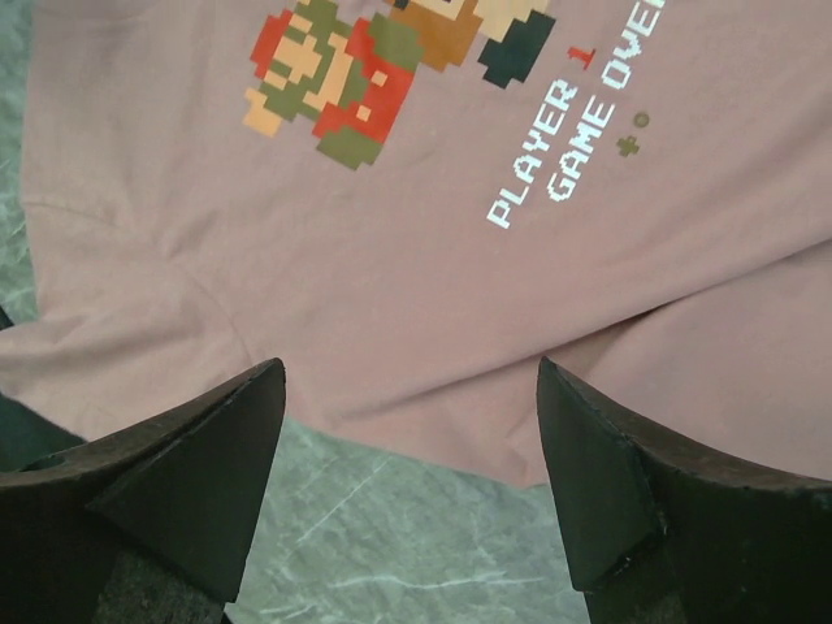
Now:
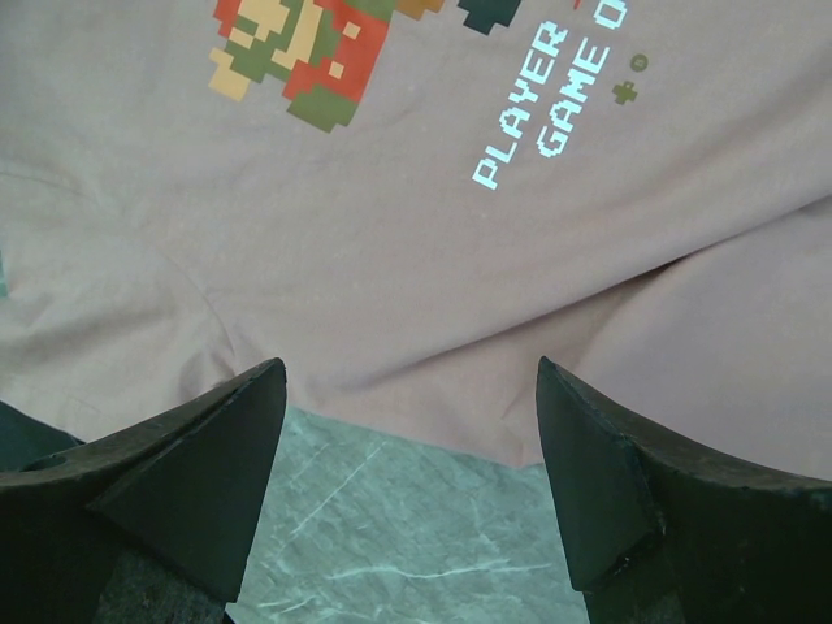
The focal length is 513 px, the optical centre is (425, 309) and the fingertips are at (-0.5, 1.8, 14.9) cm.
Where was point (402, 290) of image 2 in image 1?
[418, 319]
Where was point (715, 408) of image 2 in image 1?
[701, 435]
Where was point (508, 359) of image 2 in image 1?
[516, 386]
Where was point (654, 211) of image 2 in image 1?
[652, 255]
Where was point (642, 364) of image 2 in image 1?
[637, 395]
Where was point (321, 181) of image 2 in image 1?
[345, 214]
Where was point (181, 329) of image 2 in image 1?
[205, 349]
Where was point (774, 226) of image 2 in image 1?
[759, 273]
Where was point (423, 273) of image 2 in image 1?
[438, 303]
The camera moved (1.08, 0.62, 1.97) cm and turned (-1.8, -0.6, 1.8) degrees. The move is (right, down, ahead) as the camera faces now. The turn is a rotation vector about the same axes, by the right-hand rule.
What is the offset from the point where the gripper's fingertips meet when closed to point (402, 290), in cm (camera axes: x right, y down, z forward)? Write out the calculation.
In image 1: (418, 319)
Lens distortion: small
Corrected for the turn = (418, 319) rotated by (1.8, 0.6, -1.8) degrees = (423, 303)
Shift in x = 423 - 402 = 21 px
Pixels from centre = 423 - 425 = -2 px
Depth = (focal length · move right - pixels from centre · move ahead) / shift = (513 · 1.08 - (-2) · 1.97) / 21 = (554.04 - (-3.94)) / 21 = 557.98 / 21 = 26.6 cm
Right of the camera = (x - centre x) · depth / focal length = (402 - 425) · 26.6 / 513 = -1.2 cm
Down from the camera = (y - centre y) · depth / focal length = (290 - 309) · 26.6 / 513 = -1.0 cm
Offset = (right, down, depth) - fingertips = (-1.2, -1.0, 26.6) - (-0.5, 1.8, 14.9) = (-0.7, -2.8, 11.7) cm
Between the fingers? no
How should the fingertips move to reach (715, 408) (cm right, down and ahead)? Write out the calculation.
In image 1: (701, 435)
Lens distortion: small
Corrected for the turn = (701, 435) rotated by (1.8, 0.6, -1.8) degrees = (710, 410)
Shift in x = 710 - 715 = -5 px, too small to triangulate
Estimated depth ≈ 23.9 cm
Right of the camera = (x - centre x) · depth / focal length = (715 - 425) · 23.9 / 513 = 13.5 cm
Down from the camera = (y - centre y) · depth / focal length = (408 - 309) · 23.9 / 513 = 4.6 cm
Offset = (right, down, depth) - fingertips = (13.5, 4.6, 23.9) - (-0.5, 1.8, 14.9) = (14.0, 2.8, 9.0) cm
Between the fingers? no
